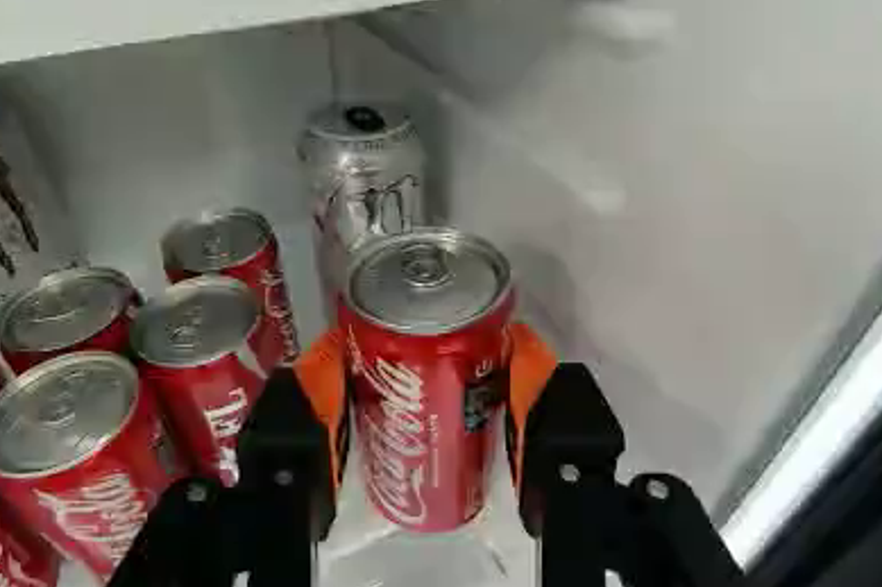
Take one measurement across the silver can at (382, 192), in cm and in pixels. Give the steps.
True span ≈ 5.8 cm
Endpoints: (312, 206), (425, 185)
Span in pixels = √((425 − 312)² + (206 − 185)²) = 115 px
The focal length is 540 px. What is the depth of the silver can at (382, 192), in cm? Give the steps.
Distance from the camera = focal length × true span ÷ span in pixels = 540 × 5.8 ÷ 115 = 27.2 cm
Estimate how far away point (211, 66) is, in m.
0.37
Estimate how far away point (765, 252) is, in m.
0.14
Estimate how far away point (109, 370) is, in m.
0.21
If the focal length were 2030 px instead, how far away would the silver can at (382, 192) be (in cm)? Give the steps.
Distance from the camera = focal length × true span ÷ span in pixels = 2030 × 5.8 ÷ 115 = 102.4 cm
